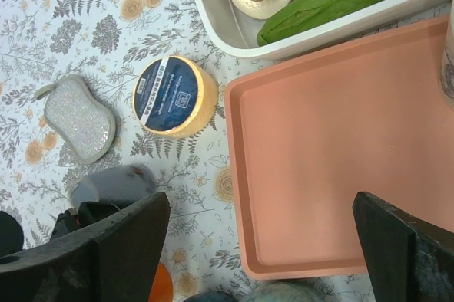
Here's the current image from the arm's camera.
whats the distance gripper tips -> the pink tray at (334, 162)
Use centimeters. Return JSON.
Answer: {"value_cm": 22.0}
